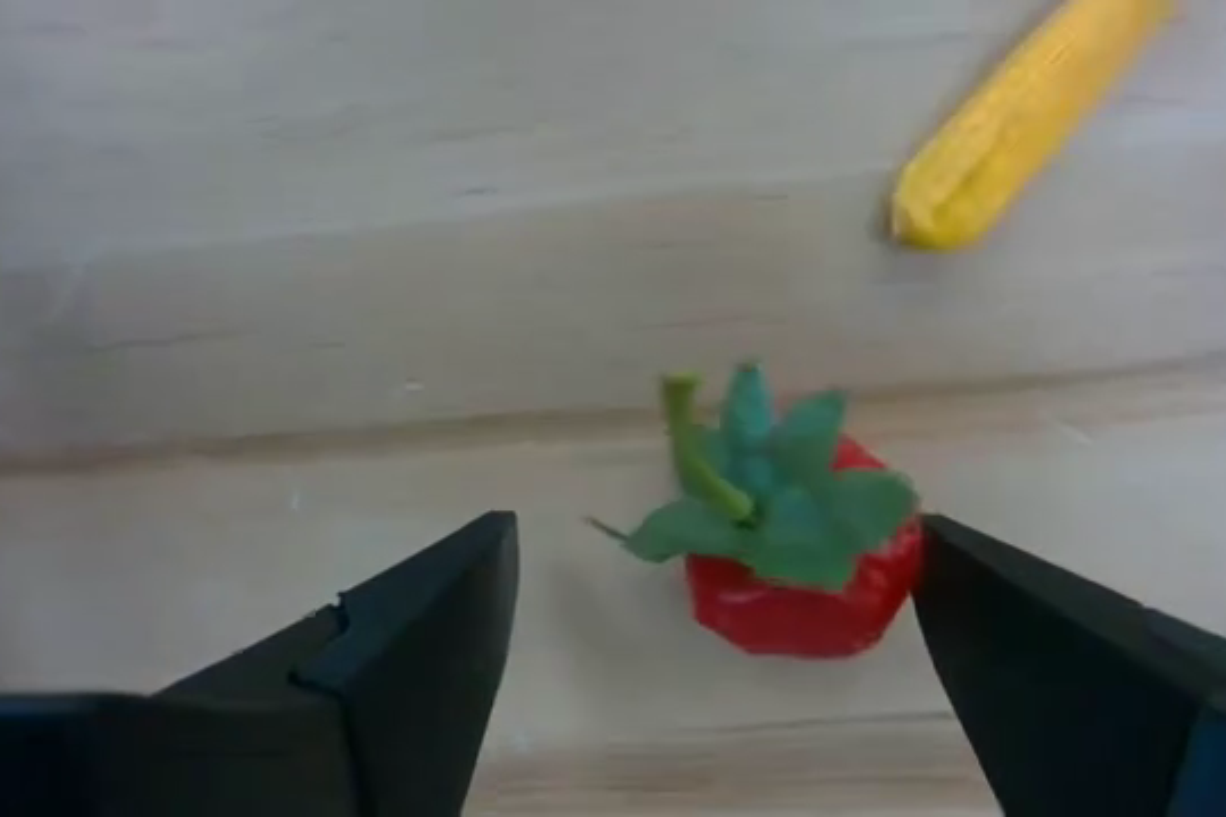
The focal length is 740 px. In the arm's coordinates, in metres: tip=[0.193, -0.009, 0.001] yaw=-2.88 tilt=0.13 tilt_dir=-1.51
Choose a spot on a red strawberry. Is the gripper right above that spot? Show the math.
Red strawberry: pixel (798, 566)
Spot straight below the gripper: (716, 543)
Gap right in the image ~ 0.007 m
Gap up in the image ~ 0.004 m
Image right, in the arm's axes = (cos(yaw), sin(yaw)) = (cos(-2.88), sin(-2.88)) = (-0.966, -0.259)
Image up, in the arm's axes = (-sin(yaw), cos(yaw)) = (0.259, -0.966)
Move = gap right * image right + gap up * image up = 0.007 * (-0.966, -0.259) + 0.004 * (0.259, -0.966) = (-0.006, -0.006) m
Target = tip + move = (0.193, -0.009) + (-0.006, -0.006) = (0.187, -0.015) m
Length of the move = sqrt((-0.006)**2 + (-0.006)**2) = 0.008 m
Lined up (within 0.02 m)? 0.008 < 0.02, so yes
